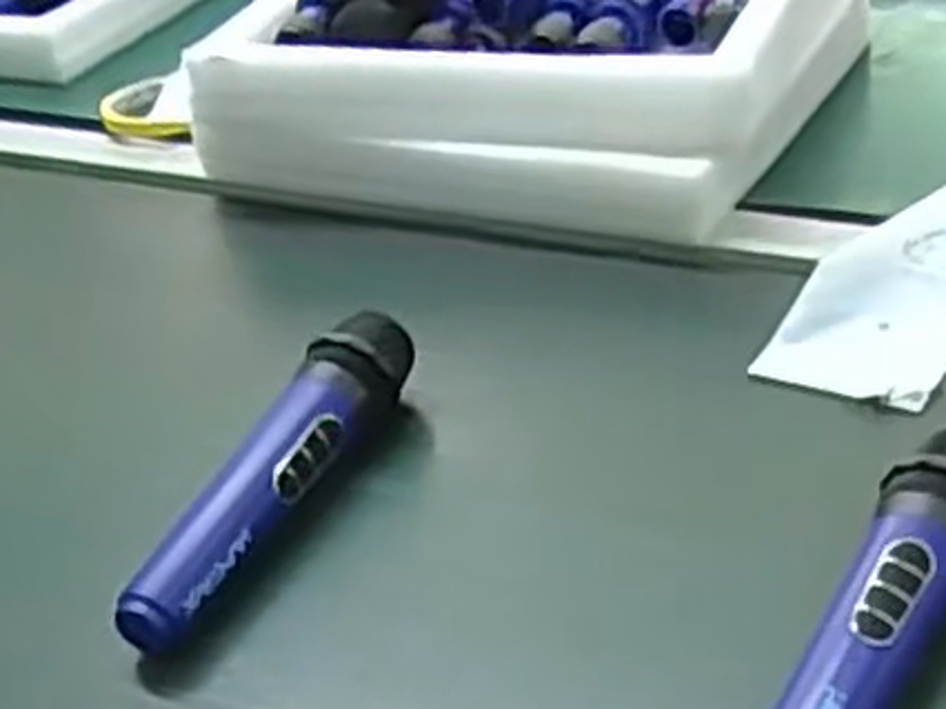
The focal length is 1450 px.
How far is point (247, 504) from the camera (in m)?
0.635
